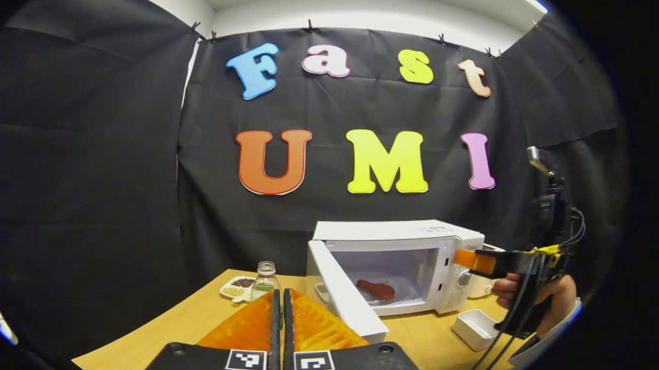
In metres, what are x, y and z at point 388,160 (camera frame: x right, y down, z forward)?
(0.234, -0.110, 0.886)

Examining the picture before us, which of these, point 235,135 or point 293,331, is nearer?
point 293,331

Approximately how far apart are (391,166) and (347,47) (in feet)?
2.236

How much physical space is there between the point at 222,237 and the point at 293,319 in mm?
815

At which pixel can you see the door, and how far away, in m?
(346, 297), 0.184 m

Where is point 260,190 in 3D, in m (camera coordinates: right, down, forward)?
(-0.254, 0.023, 0.827)

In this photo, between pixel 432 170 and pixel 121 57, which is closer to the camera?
pixel 121 57

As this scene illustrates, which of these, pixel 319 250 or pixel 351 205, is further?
pixel 351 205

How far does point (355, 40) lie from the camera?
93.3 centimetres

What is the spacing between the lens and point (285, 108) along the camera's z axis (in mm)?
884

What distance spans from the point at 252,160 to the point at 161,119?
409 mm

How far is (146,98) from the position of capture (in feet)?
1.879

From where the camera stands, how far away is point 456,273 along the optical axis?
41.4 cm

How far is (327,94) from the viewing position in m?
0.900

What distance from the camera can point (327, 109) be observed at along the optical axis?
0.897m

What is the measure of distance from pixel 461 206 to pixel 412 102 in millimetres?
538

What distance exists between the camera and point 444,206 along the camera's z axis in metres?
0.862

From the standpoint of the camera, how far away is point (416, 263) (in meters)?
0.531
